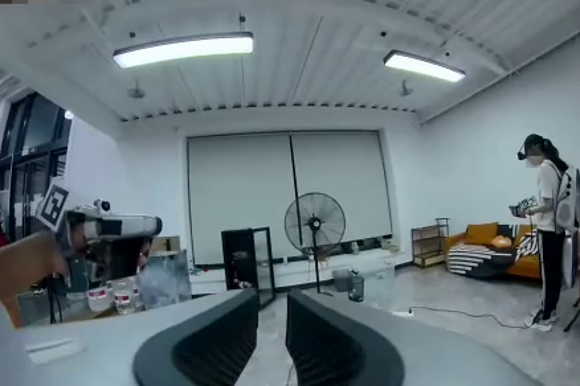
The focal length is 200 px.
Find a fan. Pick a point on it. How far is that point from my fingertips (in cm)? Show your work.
Where the fingertips would meet: at (263, 292), depth ≈ 10.7 cm
Fan: at (313, 216), depth ≈ 254.0 cm
Forward = object depth - fingertip depth = 254.0 - 10.7 = 243.3 cm
Right of the fingertips ≈ 48.2 cm
Down from the fingertips ≈ 18.1 cm
Total distance = √(forward² + right² + down²) = √(243.3² + 48.2² + 18.1²) = 248.7 cm
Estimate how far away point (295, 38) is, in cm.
174.1
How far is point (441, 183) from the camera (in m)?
3.231
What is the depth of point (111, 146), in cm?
293.4
